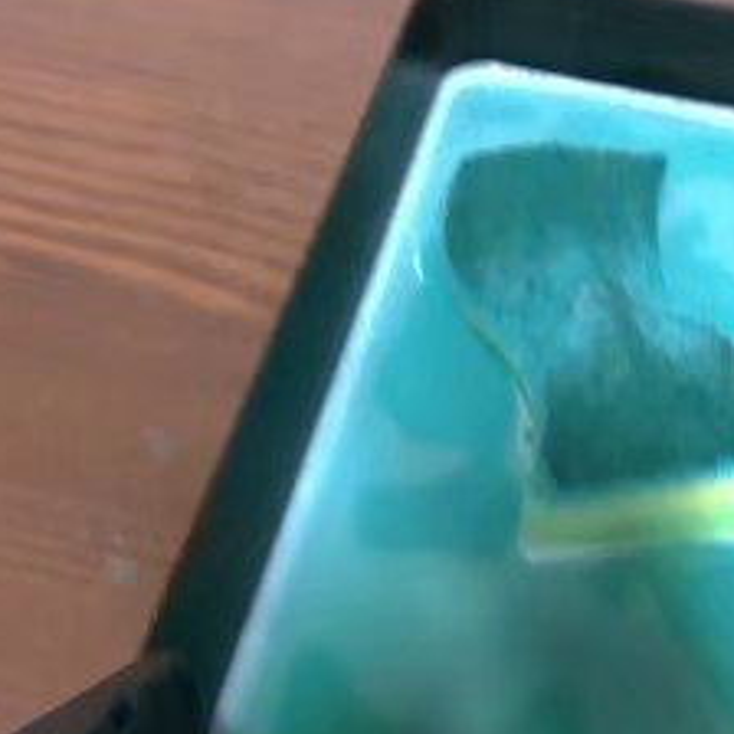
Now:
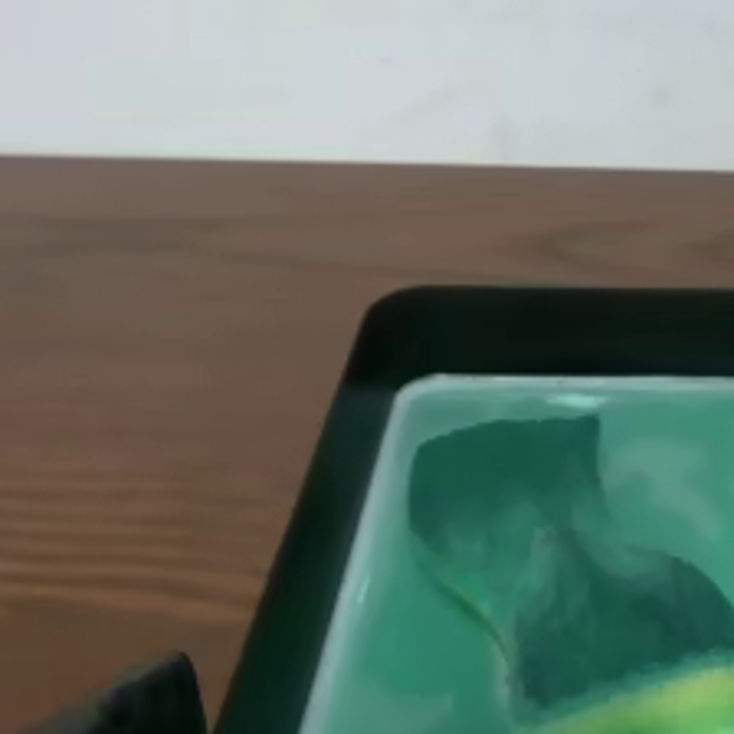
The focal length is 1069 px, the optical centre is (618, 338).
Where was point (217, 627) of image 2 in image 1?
[229, 318]
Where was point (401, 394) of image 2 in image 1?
[448, 80]
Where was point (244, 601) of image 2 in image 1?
[260, 296]
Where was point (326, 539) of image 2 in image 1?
[351, 241]
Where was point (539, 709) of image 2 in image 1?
[560, 489]
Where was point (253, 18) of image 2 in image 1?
out of view
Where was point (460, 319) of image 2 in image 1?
[525, 5]
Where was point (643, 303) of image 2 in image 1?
out of view
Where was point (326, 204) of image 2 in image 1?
out of view
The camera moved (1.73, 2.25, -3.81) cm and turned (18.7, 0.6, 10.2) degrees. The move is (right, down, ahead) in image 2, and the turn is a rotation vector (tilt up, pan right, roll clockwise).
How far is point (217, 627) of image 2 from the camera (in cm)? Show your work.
Same point in image 1: (229, 318)
Lens distortion: small
Corrected for the turn = (229, 318) rotated by (-18.7, -0.6, -10.2) degrees = (228, 754)
Shift in y = 754 − 627 = 127 px
Pixels from centre = 754 − 338 = 416 px
Depth = (focal length × move down − pixels from centre × move ahead) / shift = (1069 × 2.25 − 416 × (-3.81)) / 127 = (2405.25 − (-1584.96)) / 127 = 3990.21 / 127 = 31.4 cm
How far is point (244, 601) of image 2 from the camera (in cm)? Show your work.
Same point in image 1: (260, 296)
Lens distortion: small
Corrected for the turn = (260, 296) rotated by (-18.7, -0.6, -10.2) degrees = (259, 723)
Shift in y = 723 − 601 = 122 px
Pixels from centre = 723 − 338 = 385 px
Depth = (focal length × move down − pixels from centre × move ahead) / shift = (1069 × 2.25 − 385 × (-3.81)) / 122 = (2405.25 − (-1466.85)) / 122 = 3872.1 / 122 = 31.7 cm
